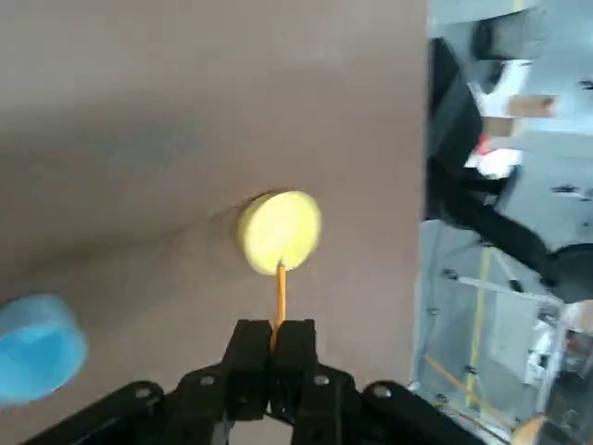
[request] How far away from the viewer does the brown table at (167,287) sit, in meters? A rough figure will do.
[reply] 0.47 m.
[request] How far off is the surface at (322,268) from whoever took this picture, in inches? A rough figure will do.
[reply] 25 in.
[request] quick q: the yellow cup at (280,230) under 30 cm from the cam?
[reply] Nope.
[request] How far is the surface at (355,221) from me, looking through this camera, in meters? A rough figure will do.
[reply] 0.65 m.
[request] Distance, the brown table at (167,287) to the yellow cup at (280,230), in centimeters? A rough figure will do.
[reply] 18 cm.
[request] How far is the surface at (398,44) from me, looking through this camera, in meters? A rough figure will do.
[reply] 0.60 m.
